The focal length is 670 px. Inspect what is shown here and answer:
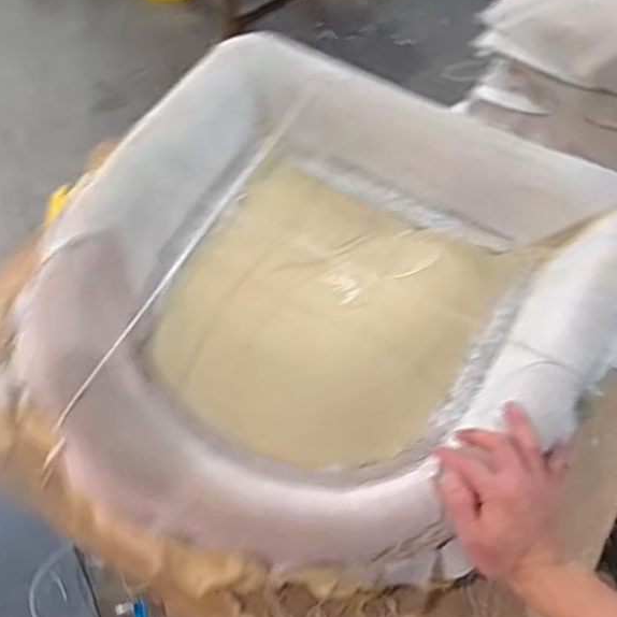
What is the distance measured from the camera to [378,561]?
573mm

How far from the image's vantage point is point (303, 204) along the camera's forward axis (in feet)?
2.681

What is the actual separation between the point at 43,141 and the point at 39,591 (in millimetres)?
1387

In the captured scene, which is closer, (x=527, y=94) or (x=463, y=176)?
(x=463, y=176)

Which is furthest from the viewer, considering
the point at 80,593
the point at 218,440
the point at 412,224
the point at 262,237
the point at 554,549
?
the point at 80,593

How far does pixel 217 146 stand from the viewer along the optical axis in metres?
0.871

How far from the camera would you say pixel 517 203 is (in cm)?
84.0

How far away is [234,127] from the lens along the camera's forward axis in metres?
0.883

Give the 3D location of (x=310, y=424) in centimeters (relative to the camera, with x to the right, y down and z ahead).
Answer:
(0.1, 11.8, 68.2)

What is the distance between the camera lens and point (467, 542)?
57.1 centimetres

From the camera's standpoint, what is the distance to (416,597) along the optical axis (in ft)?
2.024

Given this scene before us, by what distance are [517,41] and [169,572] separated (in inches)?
35.49

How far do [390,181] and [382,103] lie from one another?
9.5 cm

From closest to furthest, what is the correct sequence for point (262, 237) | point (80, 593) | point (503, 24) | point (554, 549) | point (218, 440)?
point (554, 549) < point (218, 440) < point (262, 237) < point (503, 24) < point (80, 593)

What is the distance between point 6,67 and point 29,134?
220mm

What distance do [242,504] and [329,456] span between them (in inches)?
5.28

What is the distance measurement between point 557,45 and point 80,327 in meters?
0.779

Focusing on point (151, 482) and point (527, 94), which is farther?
point (527, 94)

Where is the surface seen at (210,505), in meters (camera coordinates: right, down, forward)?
(-0.085, 0.170, 0.562)

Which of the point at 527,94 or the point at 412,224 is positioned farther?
the point at 527,94

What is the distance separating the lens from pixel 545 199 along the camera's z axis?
2.679ft

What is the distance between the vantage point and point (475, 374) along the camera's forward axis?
73.8cm

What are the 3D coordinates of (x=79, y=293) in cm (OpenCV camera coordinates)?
(-23.6, -1.5, 68.3)
